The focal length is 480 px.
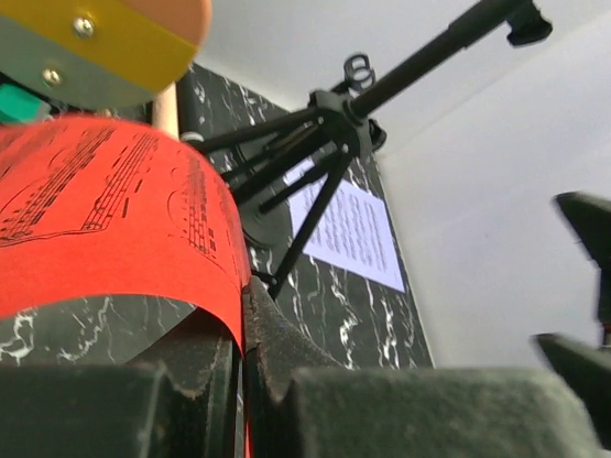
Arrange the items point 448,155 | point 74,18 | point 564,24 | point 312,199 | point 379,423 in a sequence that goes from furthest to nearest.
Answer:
1. point 448,155
2. point 564,24
3. point 312,199
4. point 74,18
5. point 379,423

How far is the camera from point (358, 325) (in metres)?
0.788

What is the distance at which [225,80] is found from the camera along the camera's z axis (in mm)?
813

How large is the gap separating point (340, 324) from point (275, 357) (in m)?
0.689

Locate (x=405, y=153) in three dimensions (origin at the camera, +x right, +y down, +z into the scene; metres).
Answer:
(0.224, -0.172, 1.119)

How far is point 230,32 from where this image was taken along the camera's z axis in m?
0.767

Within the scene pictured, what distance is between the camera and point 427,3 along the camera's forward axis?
815mm

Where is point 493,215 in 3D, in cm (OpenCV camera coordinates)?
(35.3, -2.6, 94.9)

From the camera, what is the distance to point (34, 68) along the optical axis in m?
0.466

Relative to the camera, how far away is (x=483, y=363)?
0.898m

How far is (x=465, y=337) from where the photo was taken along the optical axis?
36.72 inches

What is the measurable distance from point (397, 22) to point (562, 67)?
33.2cm

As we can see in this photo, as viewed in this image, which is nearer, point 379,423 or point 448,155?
point 379,423

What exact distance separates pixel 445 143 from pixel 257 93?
1.422 feet

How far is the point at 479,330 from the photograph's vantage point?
916mm

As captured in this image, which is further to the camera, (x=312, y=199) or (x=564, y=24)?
(x=564, y=24)

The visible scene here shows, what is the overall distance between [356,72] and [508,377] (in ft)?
2.176

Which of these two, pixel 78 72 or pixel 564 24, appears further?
pixel 564 24

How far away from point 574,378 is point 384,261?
697 mm

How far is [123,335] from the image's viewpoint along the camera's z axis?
47.6 cm

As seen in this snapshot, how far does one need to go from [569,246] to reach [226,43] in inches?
26.33

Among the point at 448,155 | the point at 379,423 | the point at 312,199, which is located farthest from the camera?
the point at 448,155

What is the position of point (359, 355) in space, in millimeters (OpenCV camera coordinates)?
(81, 196, 758)
